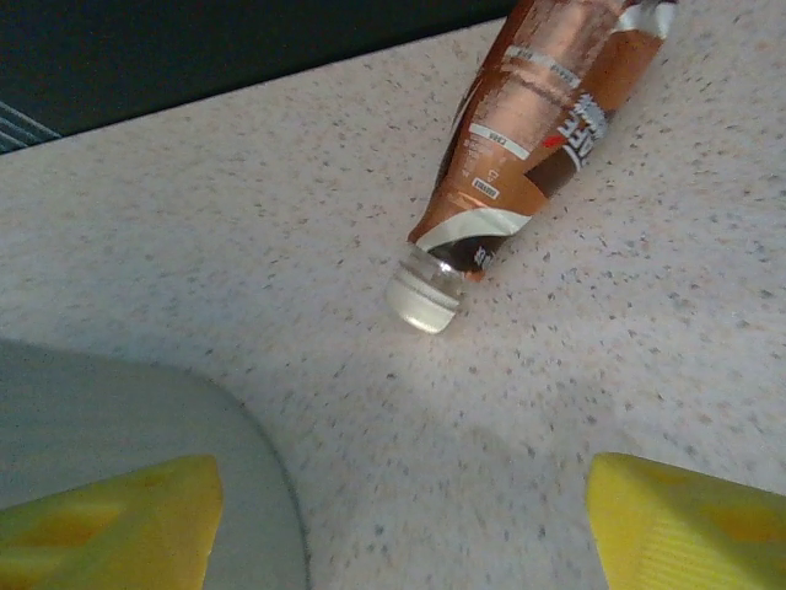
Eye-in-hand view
Prompt: How far does the TCP still need to travel forward to reach the level of the brown bottle at (566, 60) (millimeters)?
Response: 120 mm

Prompt: Quick one: lateral offset from the jaws to the brown bottle at (566, 60) (millimeters)?
Response: right: 59 mm

